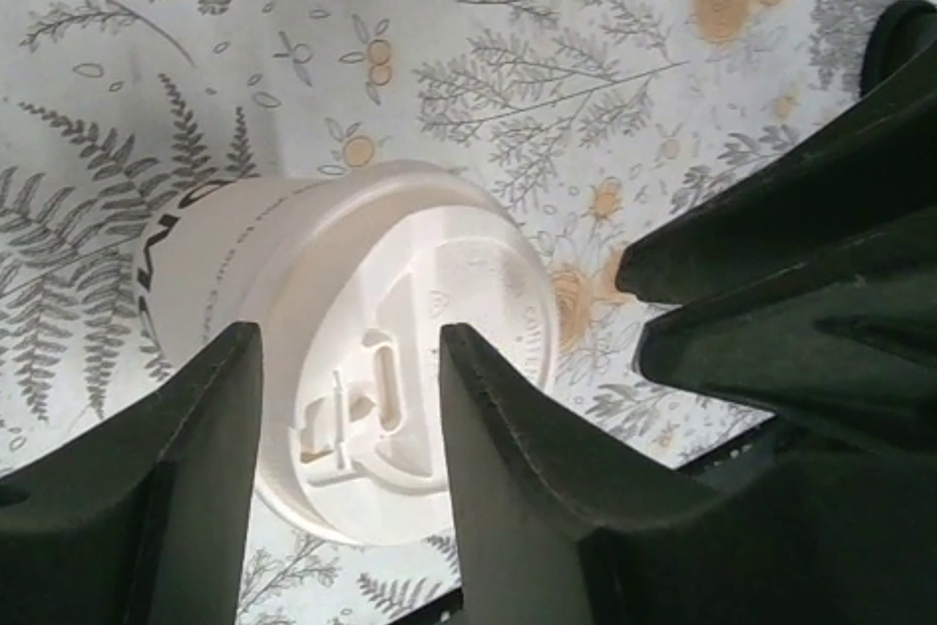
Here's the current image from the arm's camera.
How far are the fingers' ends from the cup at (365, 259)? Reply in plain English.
The distance separating the cup at (365, 259) from the fingertips is 28 mm.
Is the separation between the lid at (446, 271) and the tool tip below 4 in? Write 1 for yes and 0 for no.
1
